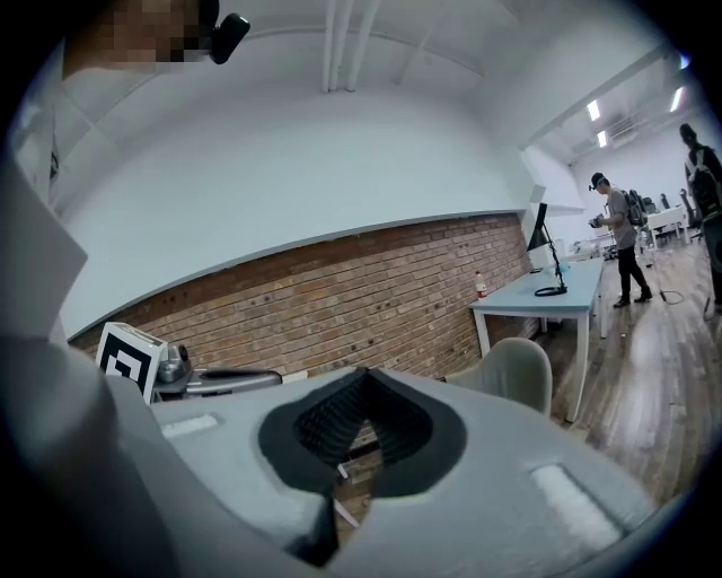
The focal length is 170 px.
Find the distance between pixel <357, 329> and the camera. Use inches. A rough figure will do. Answer: 38 in
Distance of pixel <446, 243> relative to pixel <492, 216>, in inches? A rough figure will do. Answer: 29 in
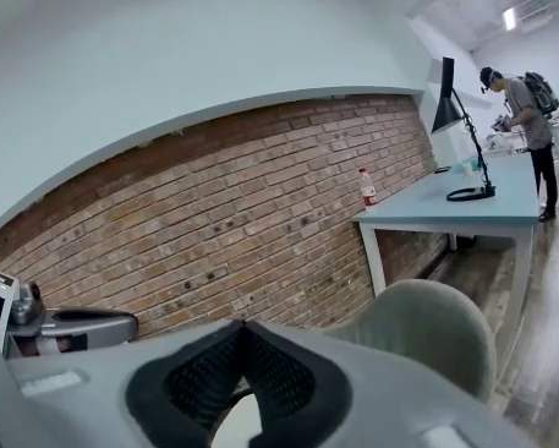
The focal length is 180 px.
Find the distance between pixel <241, 157> and the camera. Use inches. A rough figure will do. Answer: 31 in
Distance of pixel <88, 207> relative to pixel <181, 246>, in inches? A rough figure will do. Answer: 18 in
